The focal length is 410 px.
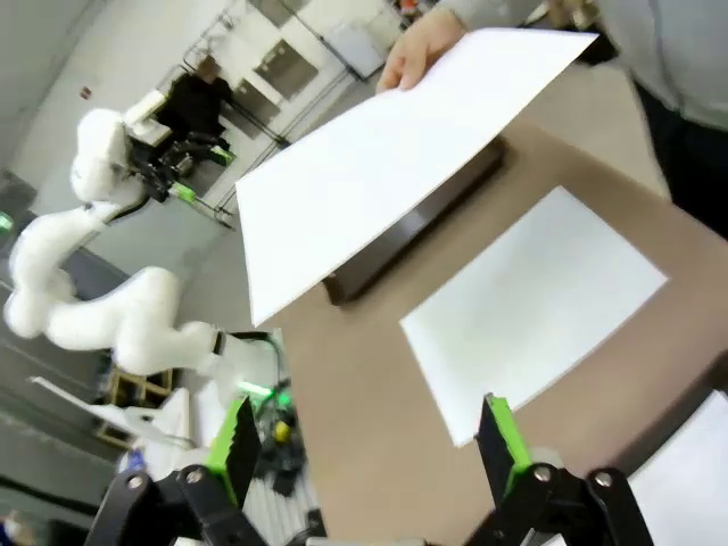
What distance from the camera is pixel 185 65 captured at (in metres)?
3.39

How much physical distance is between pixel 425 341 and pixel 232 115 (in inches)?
161.19

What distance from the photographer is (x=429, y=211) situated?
65.8 centimetres

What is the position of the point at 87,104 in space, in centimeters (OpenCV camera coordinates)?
(-291.6, -189.0, 326.2)

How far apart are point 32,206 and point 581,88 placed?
536.6cm

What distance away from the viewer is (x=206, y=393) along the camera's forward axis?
3.998ft

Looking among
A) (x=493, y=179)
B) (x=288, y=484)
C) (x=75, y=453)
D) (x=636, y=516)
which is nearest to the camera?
(x=636, y=516)

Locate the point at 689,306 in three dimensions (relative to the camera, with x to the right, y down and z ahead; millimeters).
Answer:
(319, 21, 316)

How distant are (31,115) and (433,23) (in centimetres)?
472.8

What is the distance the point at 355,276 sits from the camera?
71.0 centimetres

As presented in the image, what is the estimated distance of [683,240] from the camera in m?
0.35

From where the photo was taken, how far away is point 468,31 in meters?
0.40

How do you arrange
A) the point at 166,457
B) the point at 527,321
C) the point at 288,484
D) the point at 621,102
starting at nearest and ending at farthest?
1. the point at 527,321
2. the point at 288,484
3. the point at 166,457
4. the point at 621,102

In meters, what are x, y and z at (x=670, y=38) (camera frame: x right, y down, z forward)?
(0.339, -0.277, 0.303)

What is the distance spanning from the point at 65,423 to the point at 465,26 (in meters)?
3.70

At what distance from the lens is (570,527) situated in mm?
82

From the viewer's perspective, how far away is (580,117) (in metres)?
1.66

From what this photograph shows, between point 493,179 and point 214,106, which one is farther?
point 214,106

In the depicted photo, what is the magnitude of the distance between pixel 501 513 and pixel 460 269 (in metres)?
0.50

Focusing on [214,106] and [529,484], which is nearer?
[529,484]

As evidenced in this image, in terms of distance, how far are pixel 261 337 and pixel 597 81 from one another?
1987mm

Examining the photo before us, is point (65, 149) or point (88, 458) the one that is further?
point (65, 149)

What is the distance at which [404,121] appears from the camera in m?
0.34
